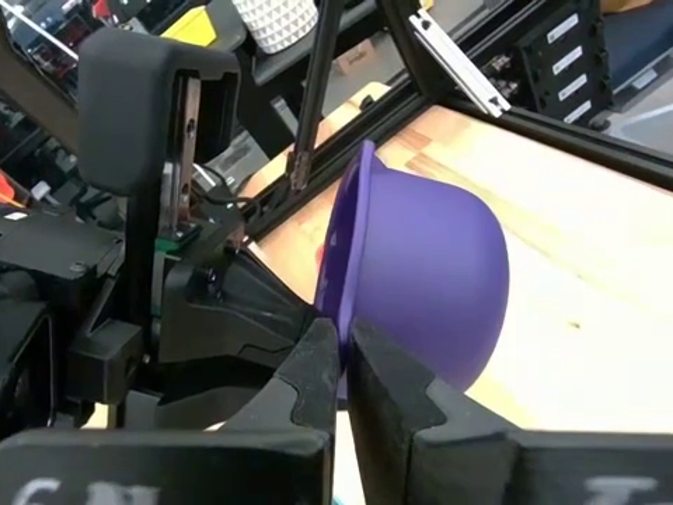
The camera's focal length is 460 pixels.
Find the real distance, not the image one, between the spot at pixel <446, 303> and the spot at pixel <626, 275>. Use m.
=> Around 0.259m.
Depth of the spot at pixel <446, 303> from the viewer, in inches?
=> It's 5.1in away.
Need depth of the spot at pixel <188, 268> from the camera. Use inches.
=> The depth is 5.2in.
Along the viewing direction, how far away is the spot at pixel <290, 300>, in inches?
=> The camera is 6.4in from the spot at pixel <290, 300>.
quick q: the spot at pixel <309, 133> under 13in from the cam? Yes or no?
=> No.
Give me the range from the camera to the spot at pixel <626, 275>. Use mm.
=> 328mm.
